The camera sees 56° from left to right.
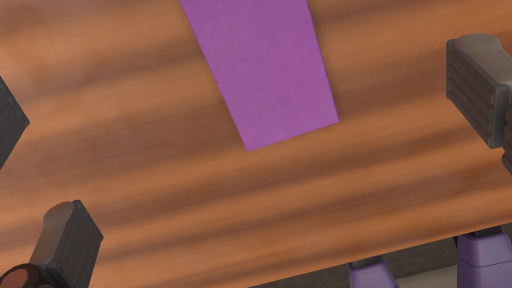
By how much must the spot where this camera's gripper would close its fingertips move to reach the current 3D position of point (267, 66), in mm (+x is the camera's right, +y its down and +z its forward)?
(10, -34, 107)

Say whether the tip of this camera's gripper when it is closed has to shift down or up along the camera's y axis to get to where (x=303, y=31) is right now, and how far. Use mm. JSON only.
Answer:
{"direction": "up", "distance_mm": 50}

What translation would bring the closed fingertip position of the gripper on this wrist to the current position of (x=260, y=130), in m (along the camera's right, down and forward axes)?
(0.006, 0.001, 0.134)

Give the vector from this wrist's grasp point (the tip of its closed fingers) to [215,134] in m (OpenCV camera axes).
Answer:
(-0.021, 0.003, 0.136)

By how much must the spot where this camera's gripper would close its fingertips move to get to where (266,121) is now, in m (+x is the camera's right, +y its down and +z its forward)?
(0.010, -0.005, 0.131)

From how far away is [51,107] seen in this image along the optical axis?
0.265 m

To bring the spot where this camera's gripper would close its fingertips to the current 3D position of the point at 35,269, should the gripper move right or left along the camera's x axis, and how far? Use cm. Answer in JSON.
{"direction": "left", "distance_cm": 6.3}

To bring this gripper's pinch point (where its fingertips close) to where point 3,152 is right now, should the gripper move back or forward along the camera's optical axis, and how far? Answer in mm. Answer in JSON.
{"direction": "back", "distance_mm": 22}

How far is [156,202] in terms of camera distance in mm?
320

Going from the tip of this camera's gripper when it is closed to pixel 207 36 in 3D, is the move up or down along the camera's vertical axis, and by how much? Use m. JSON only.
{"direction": "up", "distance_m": 0.047}

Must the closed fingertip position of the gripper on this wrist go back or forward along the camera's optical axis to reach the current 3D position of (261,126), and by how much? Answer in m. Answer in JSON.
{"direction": "forward", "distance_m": 0.133}

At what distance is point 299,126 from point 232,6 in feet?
0.284

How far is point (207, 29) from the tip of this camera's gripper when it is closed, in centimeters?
10.5

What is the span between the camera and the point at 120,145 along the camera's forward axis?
28.7cm

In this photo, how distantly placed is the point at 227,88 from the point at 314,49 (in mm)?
52

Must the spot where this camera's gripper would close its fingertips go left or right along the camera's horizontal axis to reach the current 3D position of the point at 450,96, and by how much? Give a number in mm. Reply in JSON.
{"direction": "right", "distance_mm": 64}

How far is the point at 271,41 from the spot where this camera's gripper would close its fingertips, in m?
0.109

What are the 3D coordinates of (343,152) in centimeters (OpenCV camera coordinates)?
(5.7, 0.6, 31.1)

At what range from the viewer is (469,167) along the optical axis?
33.3 cm
